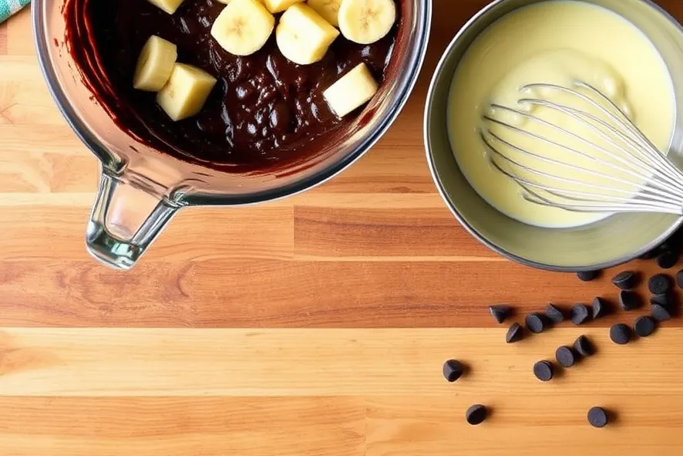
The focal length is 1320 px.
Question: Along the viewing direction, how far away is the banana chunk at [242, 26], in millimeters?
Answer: The estimated depth of the banana chunk at [242, 26] from the camera is 680 mm.

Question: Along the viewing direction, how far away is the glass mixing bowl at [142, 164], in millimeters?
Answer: The estimated depth of the glass mixing bowl at [142, 164] from the camera is 673 mm.

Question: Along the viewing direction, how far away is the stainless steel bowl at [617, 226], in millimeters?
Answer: The estimated depth of the stainless steel bowl at [617, 226] from the camera is 700 mm.

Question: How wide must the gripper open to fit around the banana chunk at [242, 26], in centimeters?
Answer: From the image, the width of the banana chunk at [242, 26] is estimated at 3.0 cm.

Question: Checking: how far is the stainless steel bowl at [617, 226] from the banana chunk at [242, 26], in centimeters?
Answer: The vector from the stainless steel bowl at [617, 226] to the banana chunk at [242, 26] has a length of 22.3 cm.

